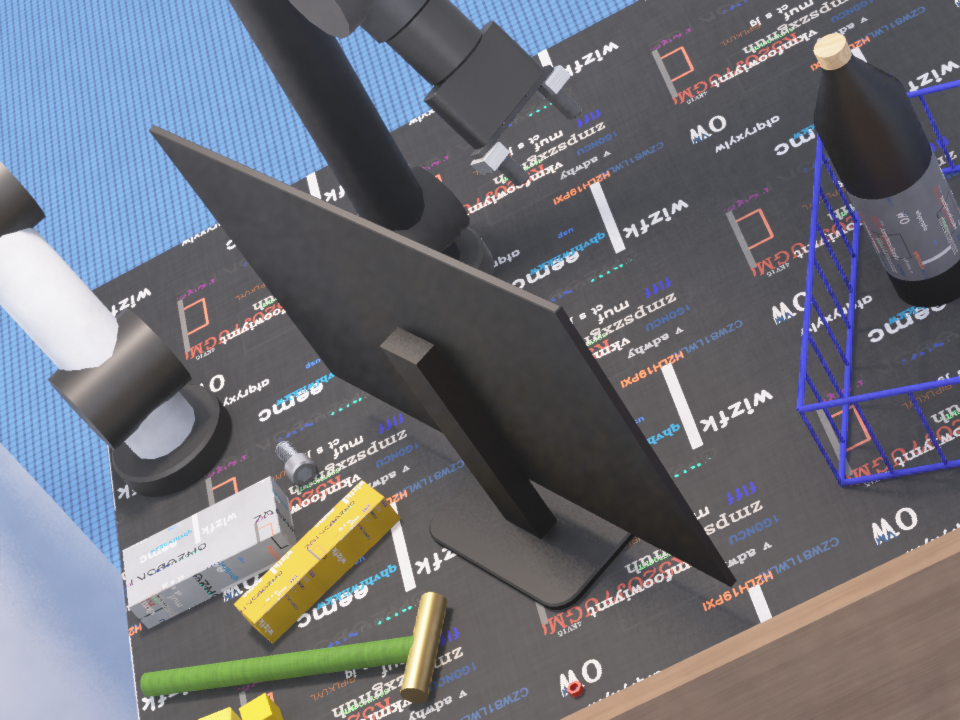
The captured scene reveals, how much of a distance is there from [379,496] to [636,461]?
1.593ft

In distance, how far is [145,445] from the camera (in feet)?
8.596

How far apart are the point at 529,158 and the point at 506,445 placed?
57.8 centimetres

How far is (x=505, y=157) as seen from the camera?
2.074 meters

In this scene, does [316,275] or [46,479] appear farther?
[46,479]

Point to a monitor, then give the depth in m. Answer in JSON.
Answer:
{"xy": [471, 379], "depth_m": 2.167}

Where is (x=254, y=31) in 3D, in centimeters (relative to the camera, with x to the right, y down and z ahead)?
(-21.9, -32.0, 232.6)

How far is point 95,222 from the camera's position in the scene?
4.209 meters

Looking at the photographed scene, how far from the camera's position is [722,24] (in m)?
2.745

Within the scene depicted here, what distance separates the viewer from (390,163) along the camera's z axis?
2492 mm

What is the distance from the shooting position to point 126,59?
452.5cm

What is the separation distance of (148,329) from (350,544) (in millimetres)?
344

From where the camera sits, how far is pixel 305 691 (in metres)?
2.350

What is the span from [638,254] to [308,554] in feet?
1.575

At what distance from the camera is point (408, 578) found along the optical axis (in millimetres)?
2388

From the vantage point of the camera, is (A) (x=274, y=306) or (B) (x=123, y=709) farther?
(B) (x=123, y=709)

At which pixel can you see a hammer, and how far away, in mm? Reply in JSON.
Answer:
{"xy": [322, 661], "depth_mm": 2333}

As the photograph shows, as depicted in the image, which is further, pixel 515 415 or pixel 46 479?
pixel 46 479

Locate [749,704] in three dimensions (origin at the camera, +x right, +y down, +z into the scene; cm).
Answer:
(19.6, 25.0, 173.9)
